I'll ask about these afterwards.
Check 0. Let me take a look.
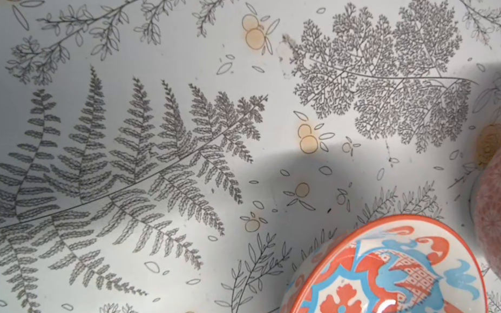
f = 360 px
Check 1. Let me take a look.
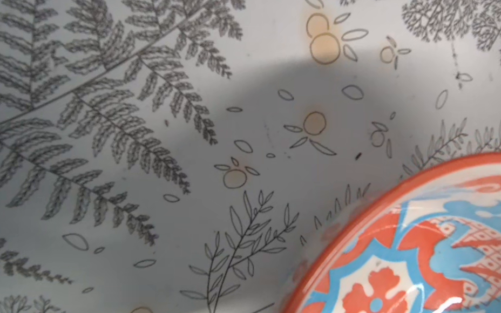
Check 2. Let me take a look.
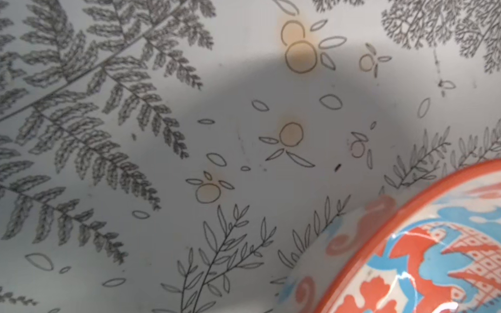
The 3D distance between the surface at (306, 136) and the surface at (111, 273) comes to 7.8cm.
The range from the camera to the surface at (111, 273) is 11.9cm.
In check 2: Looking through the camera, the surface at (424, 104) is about 13.7cm away.
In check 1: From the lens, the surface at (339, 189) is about 13.6cm away.
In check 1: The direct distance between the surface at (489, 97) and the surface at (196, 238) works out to 12.8cm.
